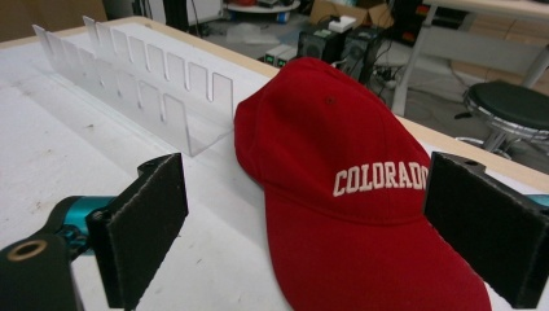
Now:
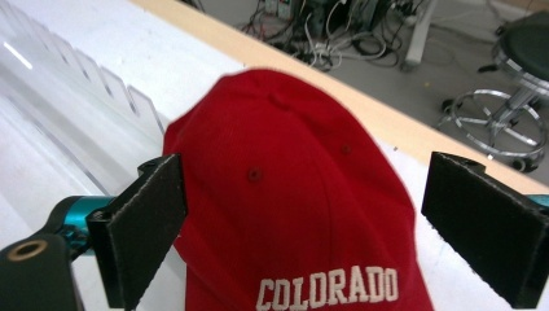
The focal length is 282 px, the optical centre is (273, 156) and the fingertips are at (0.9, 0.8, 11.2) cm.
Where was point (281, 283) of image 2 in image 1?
[353, 170]
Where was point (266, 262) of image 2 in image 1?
[340, 157]
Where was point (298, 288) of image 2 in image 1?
[365, 172]
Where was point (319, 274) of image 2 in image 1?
[378, 163]
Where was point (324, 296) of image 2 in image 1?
[382, 180]
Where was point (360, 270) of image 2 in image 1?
[404, 164]
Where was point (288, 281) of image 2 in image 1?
[357, 167]
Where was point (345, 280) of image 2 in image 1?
[395, 170]
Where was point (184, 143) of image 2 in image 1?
[274, 91]
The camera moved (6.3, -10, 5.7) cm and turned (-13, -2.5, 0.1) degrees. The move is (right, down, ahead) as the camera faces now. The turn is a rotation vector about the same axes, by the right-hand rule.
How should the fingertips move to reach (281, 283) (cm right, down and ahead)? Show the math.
In image 1: (353, 170)
Lens distortion: small
Without the rotation = (353, 170) rotated by (13, 2.5, -0.1) degrees = (368, 105)
Parallax in y = 105 - 283 = -178 px
Pixels from centre = 105 - 156 = -51 px
Depth = (focal length · move down - pixels from centre · move ahead) / parallax = (282 · (-10) - (-51) · 5.7) / (-178) = (-2820 - (-290.7)) / (-178) = -2529.3 / (-178) = 14.2 cm
Right of the camera = (x - centre x) · depth / focal length = (281 - 273) · 14.2 / 282 = 0.4 cm
Down from the camera = (y - centre y) · depth / focal length = (283 - 156) · 14.2 / 282 = 6.4 cm
From the fingertips = (right, down, depth) - fingertips = (0.4, 6.4, 14.2) - (0.9, 0.8, 11.2) = (-0.5, 5.6, 3.0) cm
Between the fingers? no
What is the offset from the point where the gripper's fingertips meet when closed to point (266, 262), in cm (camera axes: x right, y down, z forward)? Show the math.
In image 1: (340, 157)
Lens distortion: small
Without the rotation = (340, 157) rotated by (13, 2.5, -0.1) degrees = (355, 91)
Parallax in y = 91 - 262 = -171 px
Pixels from centre = 91 - 156 = -65 px
Depth = (focal length · move down - pixels from centre · move ahead) / parallax = (282 · (-10) - (-65) · 5.7) / (-171) = (-2820 - (-370.5)) / (-171) = -2449.5 / (-171) = 14.3 cm
Right of the camera = (x - centre x) · depth / focal length = (266 - 273) · 14.3 / 282 = -0.4 cm
Down from the camera = (y - centre y) · depth / focal length = (262 - 156) · 14.3 / 282 = 5.4 cm
From the fingertips = (right, down, depth) - fingertips = (-0.4, 5.4, 14.3) - (0.9, 0.8, 11.2) = (-1.3, 4.6, 3.1) cm
Between the fingers? no
